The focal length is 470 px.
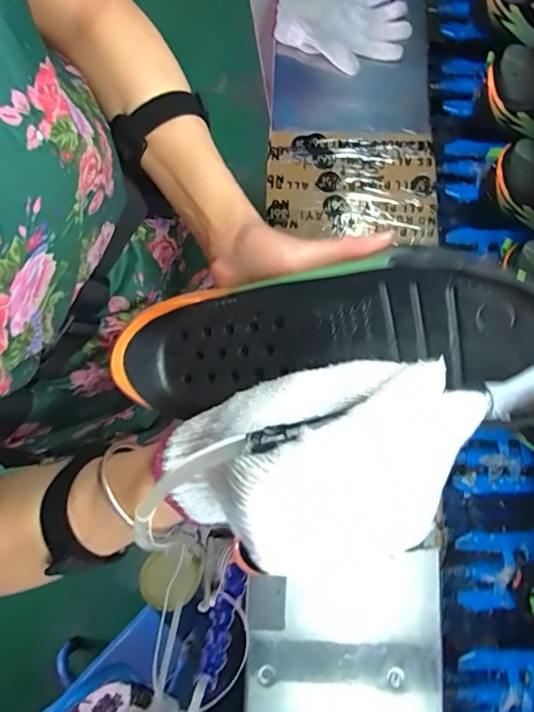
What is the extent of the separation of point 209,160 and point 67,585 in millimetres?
1566

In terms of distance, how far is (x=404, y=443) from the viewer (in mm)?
204

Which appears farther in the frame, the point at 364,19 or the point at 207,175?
the point at 364,19

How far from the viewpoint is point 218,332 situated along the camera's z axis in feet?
1.085

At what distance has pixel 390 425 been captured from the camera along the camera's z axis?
20.2 centimetres

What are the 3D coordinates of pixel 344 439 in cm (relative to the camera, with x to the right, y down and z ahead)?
(3.3, 3.2, 19.9)

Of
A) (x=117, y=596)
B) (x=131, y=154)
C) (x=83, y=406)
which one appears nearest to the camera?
(x=131, y=154)

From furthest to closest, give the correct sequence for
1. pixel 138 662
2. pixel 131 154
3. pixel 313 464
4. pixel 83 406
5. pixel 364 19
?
pixel 138 662 → pixel 364 19 → pixel 83 406 → pixel 131 154 → pixel 313 464

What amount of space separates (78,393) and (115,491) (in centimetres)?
14.7

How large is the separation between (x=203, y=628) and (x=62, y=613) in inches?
23.56

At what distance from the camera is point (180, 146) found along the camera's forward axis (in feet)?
1.079

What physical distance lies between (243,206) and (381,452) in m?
0.207

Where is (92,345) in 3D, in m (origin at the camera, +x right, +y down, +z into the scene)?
(-0.136, -0.014, 0.393)

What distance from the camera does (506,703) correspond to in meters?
0.637

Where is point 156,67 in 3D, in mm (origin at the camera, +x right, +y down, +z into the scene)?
(-81, -216, 329)

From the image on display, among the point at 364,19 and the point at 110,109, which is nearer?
the point at 110,109

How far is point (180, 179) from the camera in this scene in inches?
13.22

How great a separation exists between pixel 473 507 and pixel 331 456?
73.2cm

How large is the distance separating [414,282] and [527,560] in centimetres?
53.5

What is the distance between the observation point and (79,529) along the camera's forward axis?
305 millimetres

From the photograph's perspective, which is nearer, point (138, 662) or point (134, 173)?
point (134, 173)

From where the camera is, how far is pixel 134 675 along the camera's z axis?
0.905 metres

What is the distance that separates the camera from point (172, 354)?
0.350m
